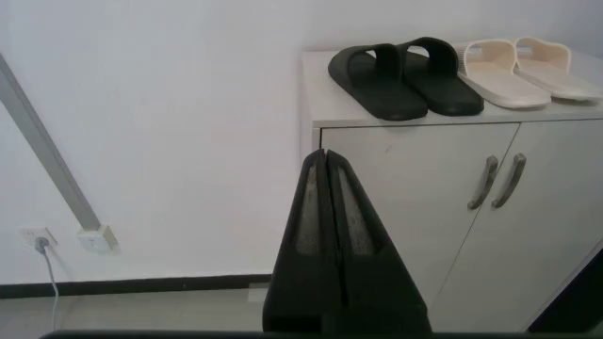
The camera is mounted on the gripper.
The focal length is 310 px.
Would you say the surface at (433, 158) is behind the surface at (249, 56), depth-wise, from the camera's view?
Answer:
Nope.
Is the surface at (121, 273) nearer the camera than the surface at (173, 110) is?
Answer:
Nope.
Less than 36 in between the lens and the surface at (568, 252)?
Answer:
Yep.
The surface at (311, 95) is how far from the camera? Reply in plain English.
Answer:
The distance between the camera and the surface at (311, 95) comes out to 14.6 in.
